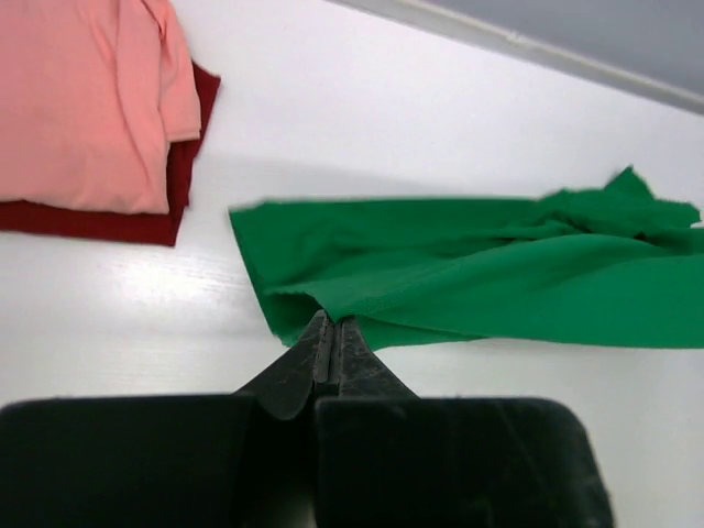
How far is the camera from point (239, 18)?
0.466m

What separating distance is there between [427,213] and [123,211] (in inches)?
12.17

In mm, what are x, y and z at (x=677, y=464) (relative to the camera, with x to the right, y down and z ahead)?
(426, 258, 564)

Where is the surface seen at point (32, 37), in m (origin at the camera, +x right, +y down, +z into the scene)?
(-0.272, -0.195, 0.359)

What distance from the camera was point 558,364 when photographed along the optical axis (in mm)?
529

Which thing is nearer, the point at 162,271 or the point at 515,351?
the point at 162,271

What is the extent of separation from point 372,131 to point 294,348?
0.428 metres

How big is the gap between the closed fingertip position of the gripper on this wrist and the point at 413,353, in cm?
34.4

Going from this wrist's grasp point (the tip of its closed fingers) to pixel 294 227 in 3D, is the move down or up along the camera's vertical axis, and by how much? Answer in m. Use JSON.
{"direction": "up", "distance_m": 0.060}

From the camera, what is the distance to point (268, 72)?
1.536 feet

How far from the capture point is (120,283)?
405 mm

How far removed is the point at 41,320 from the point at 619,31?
0.734m

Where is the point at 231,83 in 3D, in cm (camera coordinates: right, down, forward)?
(-13.1, -19.9, 45.5)

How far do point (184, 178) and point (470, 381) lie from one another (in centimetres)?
37.8

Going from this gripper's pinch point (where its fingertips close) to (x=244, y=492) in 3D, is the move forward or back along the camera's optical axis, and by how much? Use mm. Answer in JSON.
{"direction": "back", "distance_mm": 109}

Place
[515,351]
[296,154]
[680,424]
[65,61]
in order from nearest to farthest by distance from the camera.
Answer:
[65,61] < [296,154] < [515,351] < [680,424]

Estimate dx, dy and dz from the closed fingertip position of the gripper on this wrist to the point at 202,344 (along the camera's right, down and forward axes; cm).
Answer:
(-14.3, 5.7, 27.1)

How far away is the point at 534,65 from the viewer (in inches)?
22.52

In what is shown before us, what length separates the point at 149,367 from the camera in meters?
0.405

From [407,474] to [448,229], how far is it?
0.473m

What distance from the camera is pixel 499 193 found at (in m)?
0.534

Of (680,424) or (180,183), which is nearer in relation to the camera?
(180,183)

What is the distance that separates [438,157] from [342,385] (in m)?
0.470

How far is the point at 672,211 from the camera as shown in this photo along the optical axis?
1.774 ft

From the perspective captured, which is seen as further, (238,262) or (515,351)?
(515,351)

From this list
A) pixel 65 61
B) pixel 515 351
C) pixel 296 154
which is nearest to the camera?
pixel 65 61

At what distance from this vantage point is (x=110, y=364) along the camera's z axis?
15.54 inches
